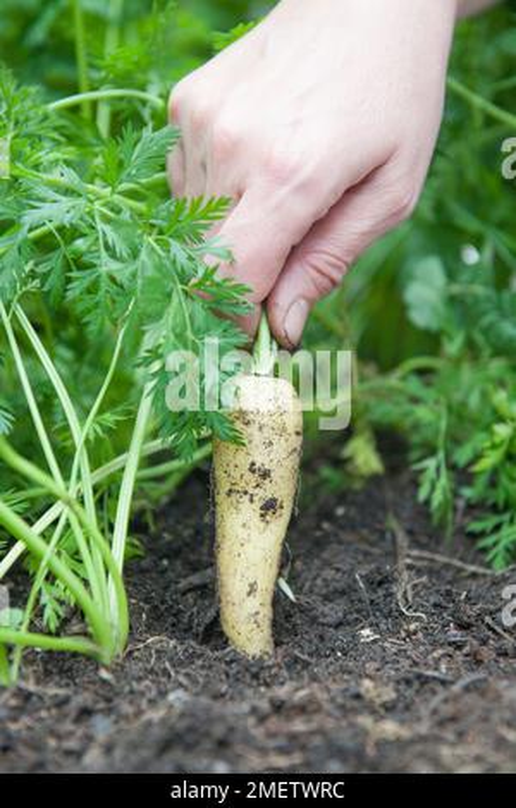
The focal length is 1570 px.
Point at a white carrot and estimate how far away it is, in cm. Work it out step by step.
Location: (255, 502)
Opposite edges: (245, 654), (265, 320)
Size in the image = √((265 - 245)² + (654 - 320)²) = 335 px
Actual size ≈ 12.5 cm
Distance from the camera = focal length × actual size / size in the image = 1570 × 12.5 / 335 = 58.6 cm
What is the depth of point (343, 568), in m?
0.635
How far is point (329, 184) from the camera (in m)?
0.557
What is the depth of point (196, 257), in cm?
54.8
